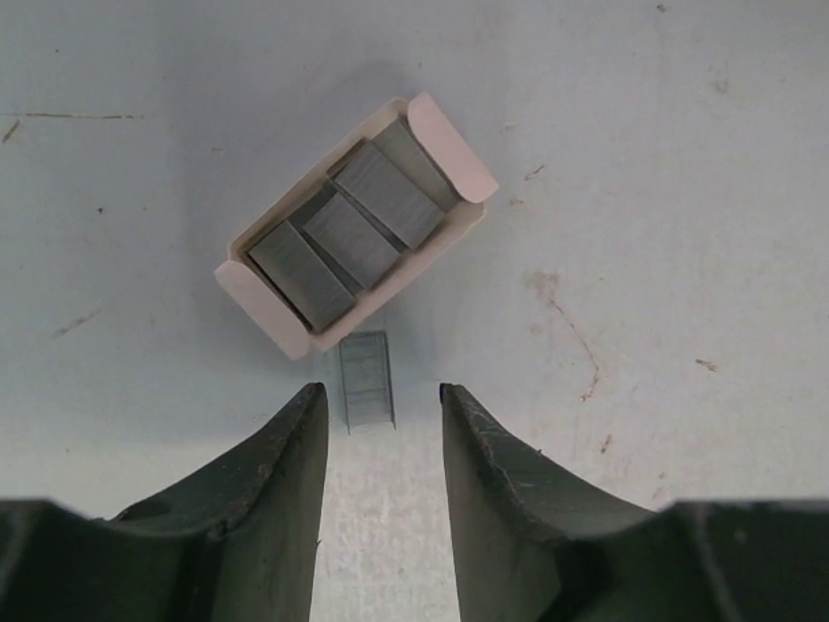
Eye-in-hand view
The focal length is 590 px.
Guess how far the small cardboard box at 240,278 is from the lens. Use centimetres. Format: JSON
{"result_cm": 13.6}
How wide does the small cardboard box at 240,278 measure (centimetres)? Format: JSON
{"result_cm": 3.6}
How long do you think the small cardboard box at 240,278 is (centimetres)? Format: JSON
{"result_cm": 6.5}
